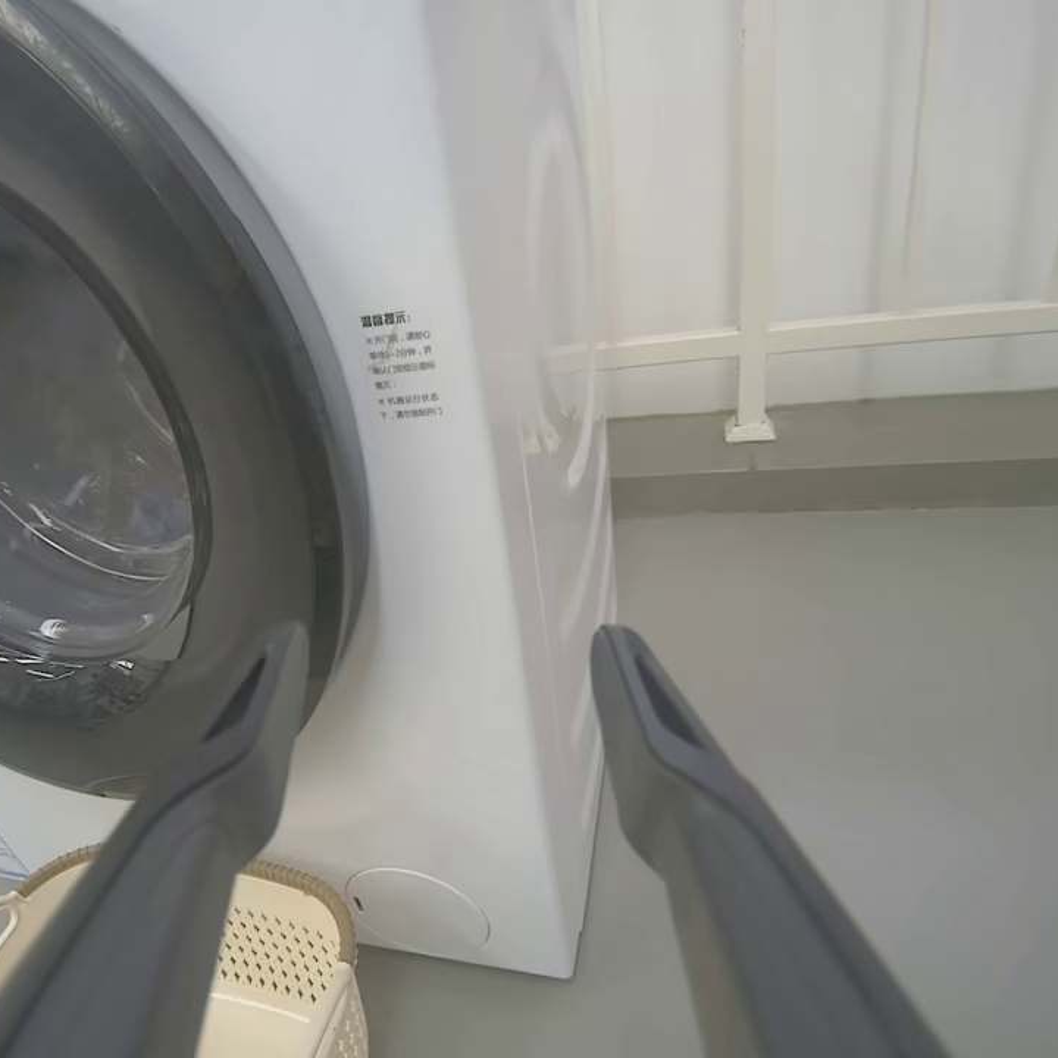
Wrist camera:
Does the printed notice at (400, 335) stretch wider than 0.02 m?
Answer: yes
Please, the length of the printed notice at (400, 335) in metres?
Answer: 0.048
dist the printed notice at (400, 335) to the basket at (282, 1001) in metres?
Answer: 0.534
the white railing or the basket nearer to camera
Answer: basket
The printed notice at (400, 335) is how far from the camera in metres?
Answer: 0.312
